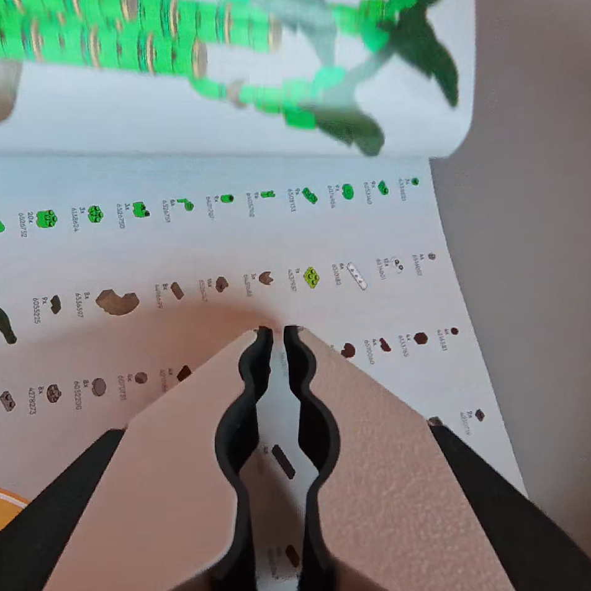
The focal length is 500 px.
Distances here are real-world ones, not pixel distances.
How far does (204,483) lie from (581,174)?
0.20 metres

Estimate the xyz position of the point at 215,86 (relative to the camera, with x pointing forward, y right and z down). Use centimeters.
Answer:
(15.7, -2.3, -5.8)

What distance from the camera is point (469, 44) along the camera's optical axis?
178 mm

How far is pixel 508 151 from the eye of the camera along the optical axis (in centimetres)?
20.8

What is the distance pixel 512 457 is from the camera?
0.497ft

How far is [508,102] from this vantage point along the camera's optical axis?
22.0 cm

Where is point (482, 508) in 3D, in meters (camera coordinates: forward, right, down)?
(0.075, 0.030, 0.034)

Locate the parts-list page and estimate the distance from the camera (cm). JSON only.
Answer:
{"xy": [141, 291], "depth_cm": 15.9}

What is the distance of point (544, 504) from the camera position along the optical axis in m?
0.15

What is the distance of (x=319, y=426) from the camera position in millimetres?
99

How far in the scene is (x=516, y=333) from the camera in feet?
0.56

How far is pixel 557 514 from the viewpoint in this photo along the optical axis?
0.476 ft
